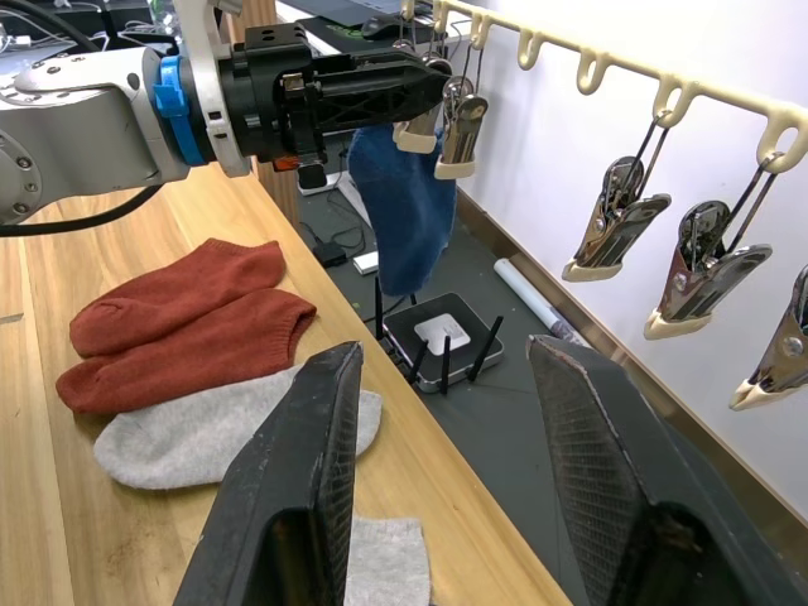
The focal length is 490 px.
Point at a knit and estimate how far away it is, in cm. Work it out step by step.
Location: (147, 308)
Edges: (71, 340), (277, 246)
Size in the image = √((277 - 71)² + (340 - 246)²) = 226 px
Physical size ≈ 18.9 cm
Distance = focal length · physical size / size in the image = 490 · 18.9 / 226 = 41.0 cm
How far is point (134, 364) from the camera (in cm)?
36.2
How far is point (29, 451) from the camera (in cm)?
32.6
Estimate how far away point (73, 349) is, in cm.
39.0
